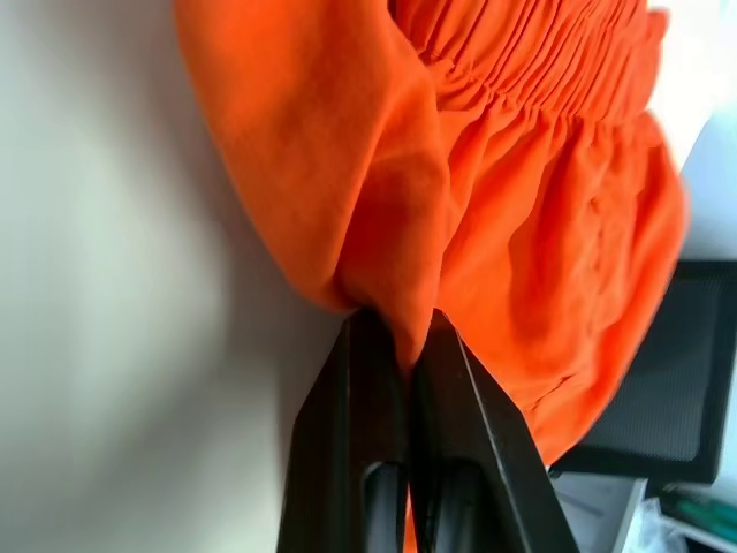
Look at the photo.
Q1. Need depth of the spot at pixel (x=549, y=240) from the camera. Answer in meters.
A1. 0.118 m

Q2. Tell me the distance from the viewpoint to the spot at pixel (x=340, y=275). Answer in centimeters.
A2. 7.2 cm

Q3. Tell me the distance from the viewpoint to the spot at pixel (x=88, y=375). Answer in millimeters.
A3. 65 mm

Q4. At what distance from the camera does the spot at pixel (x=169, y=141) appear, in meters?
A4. 0.065 m

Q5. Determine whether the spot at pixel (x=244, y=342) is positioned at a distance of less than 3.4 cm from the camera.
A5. no

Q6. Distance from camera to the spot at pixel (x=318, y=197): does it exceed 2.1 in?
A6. yes

